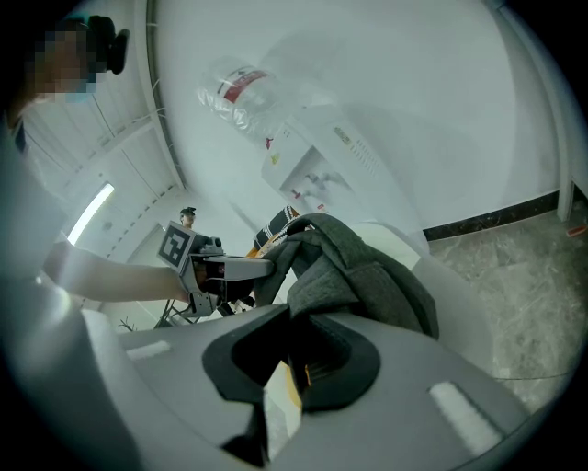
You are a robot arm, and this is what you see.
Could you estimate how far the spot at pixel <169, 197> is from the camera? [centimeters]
about 260.9 centimeters
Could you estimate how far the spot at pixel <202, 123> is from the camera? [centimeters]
about 93.7 centimeters
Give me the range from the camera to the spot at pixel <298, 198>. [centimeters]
about 48.5 centimeters
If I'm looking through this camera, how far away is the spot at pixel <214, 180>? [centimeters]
about 164.2 centimeters
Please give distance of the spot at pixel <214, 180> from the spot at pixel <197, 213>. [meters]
about 1.656 meters
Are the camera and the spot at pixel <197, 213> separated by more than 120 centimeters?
yes
